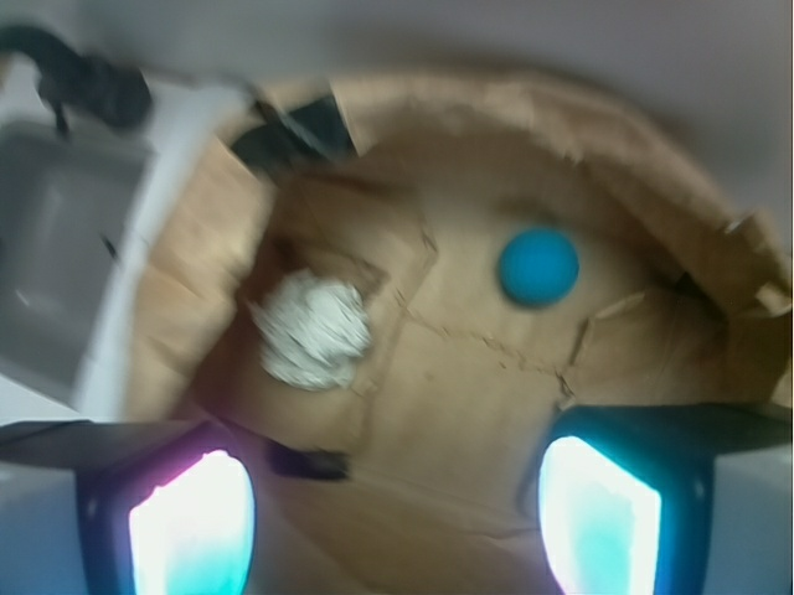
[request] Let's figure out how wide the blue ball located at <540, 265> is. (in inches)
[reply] 1.7 inches or so.
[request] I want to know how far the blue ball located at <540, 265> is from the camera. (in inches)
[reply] I'd say 8.4 inches.
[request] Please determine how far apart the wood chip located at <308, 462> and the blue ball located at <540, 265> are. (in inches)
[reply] Roughly 6.7 inches in a straight line.
